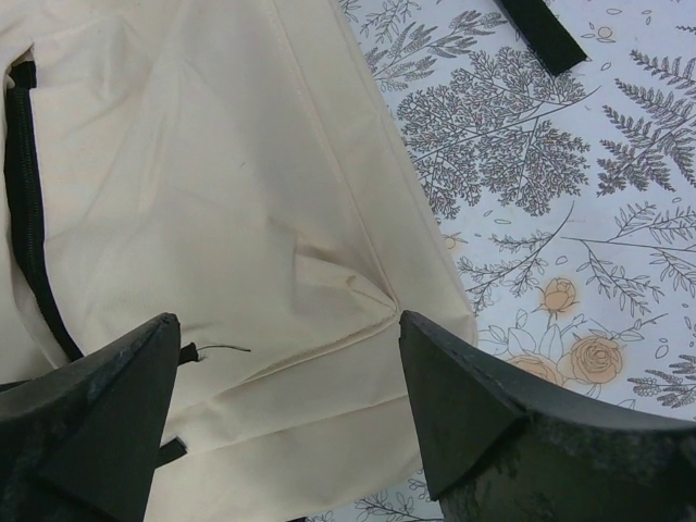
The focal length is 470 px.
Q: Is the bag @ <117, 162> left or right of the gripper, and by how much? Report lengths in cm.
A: Left: 9.0cm
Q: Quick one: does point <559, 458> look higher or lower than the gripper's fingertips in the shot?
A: Lower
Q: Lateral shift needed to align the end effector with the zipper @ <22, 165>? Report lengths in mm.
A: Left: 149mm
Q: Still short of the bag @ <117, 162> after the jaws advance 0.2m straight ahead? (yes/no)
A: No
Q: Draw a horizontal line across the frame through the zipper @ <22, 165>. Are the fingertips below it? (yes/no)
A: Yes
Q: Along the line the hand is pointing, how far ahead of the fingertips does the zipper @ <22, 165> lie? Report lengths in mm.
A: 128mm
